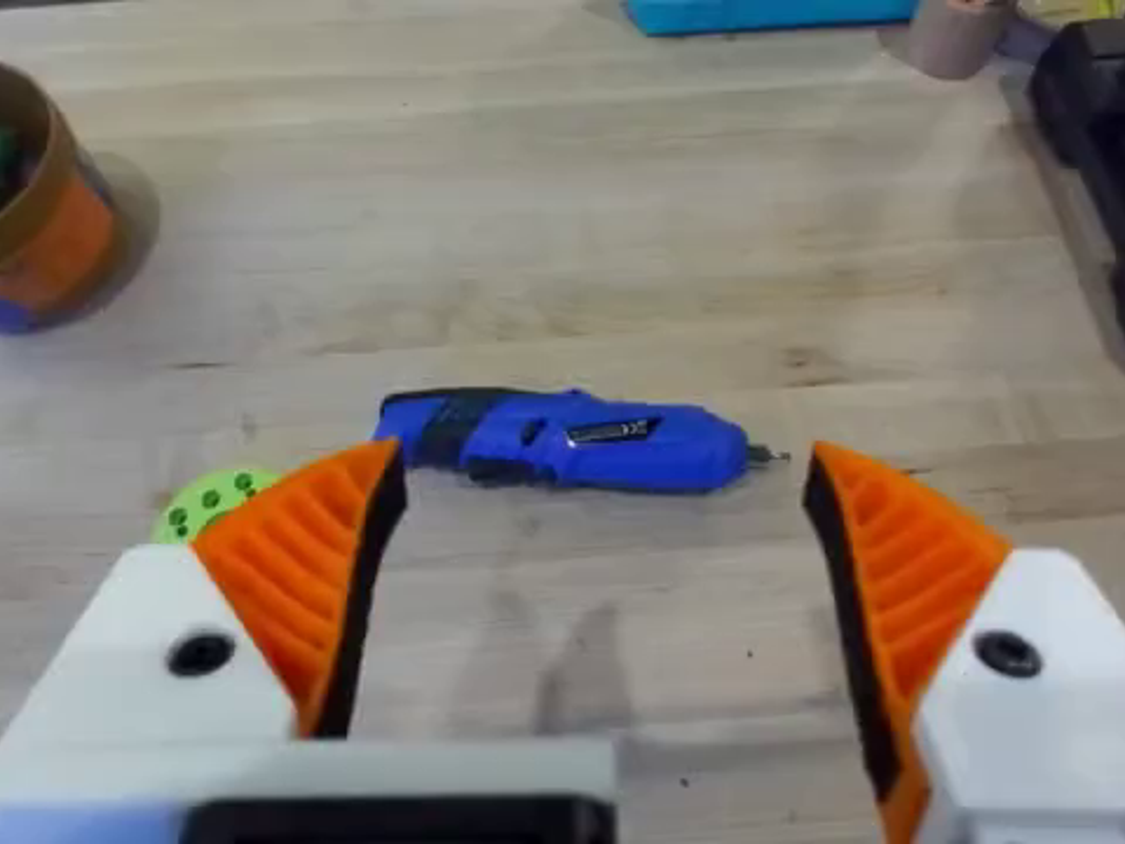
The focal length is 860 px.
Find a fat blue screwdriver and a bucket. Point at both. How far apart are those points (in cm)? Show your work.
Fat blue screwdriver: pixel (502, 434), depth ~ 45.6 cm
Bucket: pixel (22, 270), depth ~ 49.0 cm
Offset across the image ~ 29.3 cm
Depth offset = 49.0 - 45.6 = 3.4 cm
Straight-line distance = sqrt(offset across the image**2 + depth offset**2) = sqrt(29.3**2 + 3.4**2) = 29.5 cm
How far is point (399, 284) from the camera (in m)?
0.548
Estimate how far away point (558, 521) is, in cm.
48.6
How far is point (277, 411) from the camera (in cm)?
51.6
